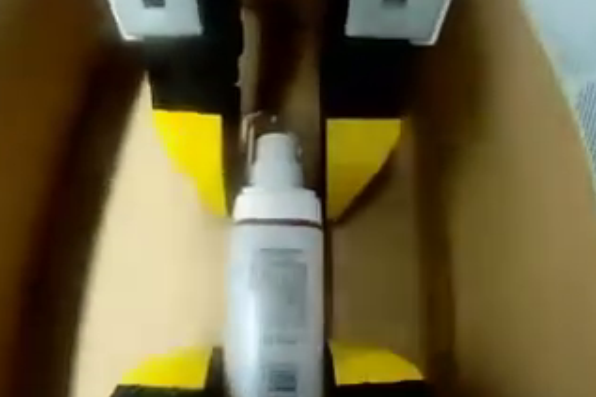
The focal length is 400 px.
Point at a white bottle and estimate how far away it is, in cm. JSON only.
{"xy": [277, 258], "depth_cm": 10.9}
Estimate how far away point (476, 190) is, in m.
0.113
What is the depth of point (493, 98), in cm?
10.6
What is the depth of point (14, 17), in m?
0.097
